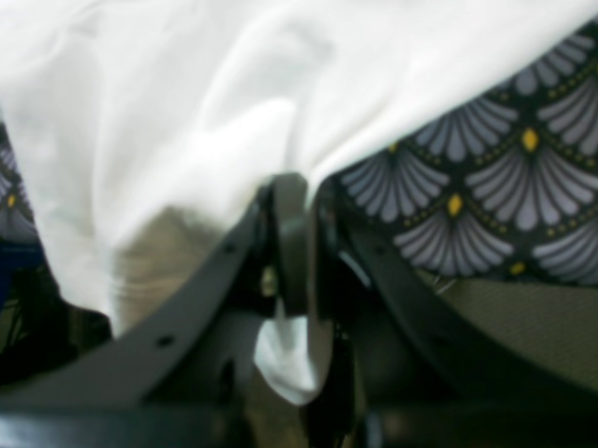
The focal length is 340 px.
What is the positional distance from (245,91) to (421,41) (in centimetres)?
5.9

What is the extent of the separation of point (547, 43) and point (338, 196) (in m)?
0.073

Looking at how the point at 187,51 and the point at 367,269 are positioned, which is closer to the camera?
the point at 367,269

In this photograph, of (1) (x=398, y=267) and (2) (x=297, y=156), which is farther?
(2) (x=297, y=156)

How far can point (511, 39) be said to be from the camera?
0.095m

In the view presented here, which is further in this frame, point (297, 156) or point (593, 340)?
point (593, 340)

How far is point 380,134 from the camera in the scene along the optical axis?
103mm

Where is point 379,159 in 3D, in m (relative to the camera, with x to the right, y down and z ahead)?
(0.025, -0.020, 0.106)

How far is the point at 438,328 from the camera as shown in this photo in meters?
0.061

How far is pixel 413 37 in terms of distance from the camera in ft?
0.341

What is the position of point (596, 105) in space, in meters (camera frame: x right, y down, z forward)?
(0.082, -0.033, 0.091)

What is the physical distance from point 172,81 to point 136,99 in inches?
0.59

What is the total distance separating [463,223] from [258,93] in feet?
0.259

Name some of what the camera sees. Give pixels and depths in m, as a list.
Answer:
- fan-patterned tablecloth (561, 186): 0.093 m
- T-shirt (207, 105): 0.123 m

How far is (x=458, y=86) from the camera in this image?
98 millimetres

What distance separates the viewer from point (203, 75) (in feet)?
0.411

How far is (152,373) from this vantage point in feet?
0.170

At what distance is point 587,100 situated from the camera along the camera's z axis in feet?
0.302
